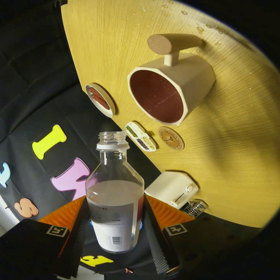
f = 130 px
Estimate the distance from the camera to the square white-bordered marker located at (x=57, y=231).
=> 51 millimetres
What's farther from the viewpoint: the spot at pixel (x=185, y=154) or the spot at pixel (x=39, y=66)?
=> the spot at pixel (x=39, y=66)
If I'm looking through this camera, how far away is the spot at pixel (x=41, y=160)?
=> 683 millimetres
